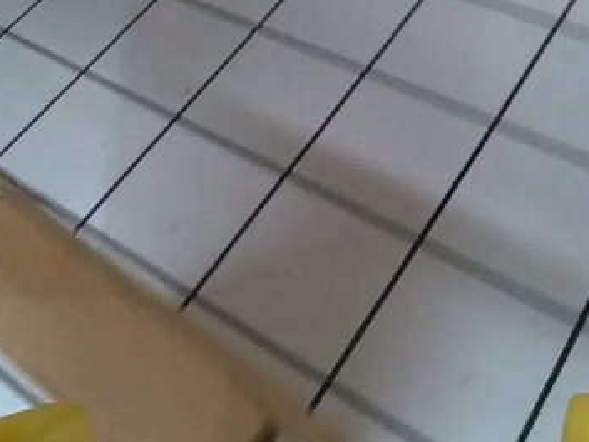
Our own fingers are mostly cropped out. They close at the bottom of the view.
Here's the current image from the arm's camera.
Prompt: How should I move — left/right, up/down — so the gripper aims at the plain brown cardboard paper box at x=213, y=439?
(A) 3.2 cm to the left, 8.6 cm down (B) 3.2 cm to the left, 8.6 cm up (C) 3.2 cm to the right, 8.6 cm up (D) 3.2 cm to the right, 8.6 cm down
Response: A

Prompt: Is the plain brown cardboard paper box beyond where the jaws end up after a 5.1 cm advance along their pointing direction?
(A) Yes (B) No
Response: A

